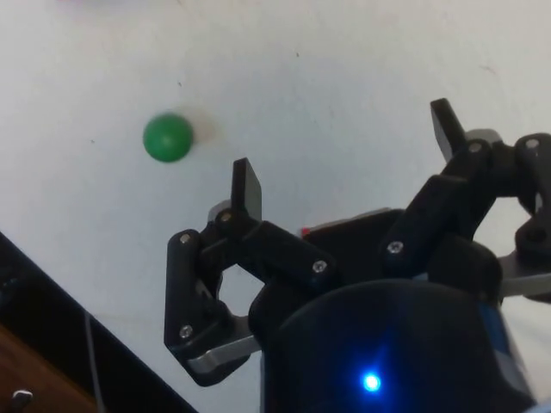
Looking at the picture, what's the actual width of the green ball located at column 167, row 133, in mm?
About 42 millimeters.
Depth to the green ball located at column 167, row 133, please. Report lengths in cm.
The depth is 45.0 centimeters.
